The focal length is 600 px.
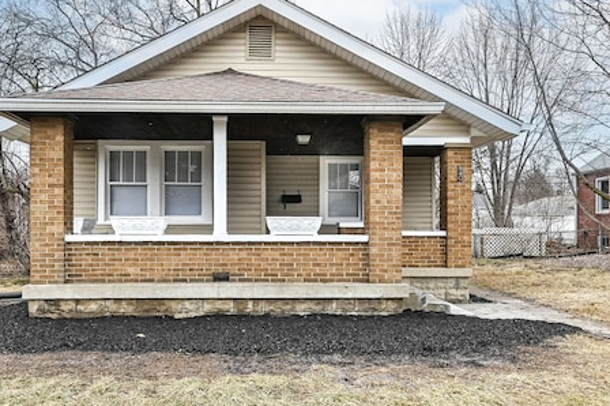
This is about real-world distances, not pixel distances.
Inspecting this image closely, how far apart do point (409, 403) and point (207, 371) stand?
1.88m

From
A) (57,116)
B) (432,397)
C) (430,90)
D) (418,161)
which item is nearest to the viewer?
(432,397)

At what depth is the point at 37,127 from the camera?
7637 mm

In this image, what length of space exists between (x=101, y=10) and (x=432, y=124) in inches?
627

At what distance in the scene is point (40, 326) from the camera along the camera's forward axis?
7269 millimetres

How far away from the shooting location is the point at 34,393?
4.77 metres

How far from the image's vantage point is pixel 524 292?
12.1 m

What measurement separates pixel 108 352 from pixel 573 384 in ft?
14.6

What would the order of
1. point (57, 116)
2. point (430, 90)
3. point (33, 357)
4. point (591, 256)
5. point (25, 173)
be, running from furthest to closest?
point (591, 256)
point (25, 173)
point (430, 90)
point (57, 116)
point (33, 357)

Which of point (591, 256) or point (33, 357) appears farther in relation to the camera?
point (591, 256)

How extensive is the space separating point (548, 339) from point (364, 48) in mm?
5246

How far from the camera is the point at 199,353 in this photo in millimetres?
6249

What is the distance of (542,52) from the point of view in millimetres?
22735

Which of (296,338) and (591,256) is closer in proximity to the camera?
(296,338)

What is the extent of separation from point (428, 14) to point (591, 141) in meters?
9.48

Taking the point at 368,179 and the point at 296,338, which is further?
the point at 368,179

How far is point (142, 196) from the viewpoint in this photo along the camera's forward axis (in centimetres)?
1005

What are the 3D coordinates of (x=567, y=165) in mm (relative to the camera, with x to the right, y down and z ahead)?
(7898, -1157, 18848)

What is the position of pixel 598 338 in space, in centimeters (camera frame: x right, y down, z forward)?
(350, 161, 760)

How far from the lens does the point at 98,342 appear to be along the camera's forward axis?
652 cm

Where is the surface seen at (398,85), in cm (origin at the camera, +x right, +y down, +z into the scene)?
(159, -202, 1035)

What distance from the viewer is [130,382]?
202 inches

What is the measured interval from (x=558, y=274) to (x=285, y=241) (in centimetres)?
1011
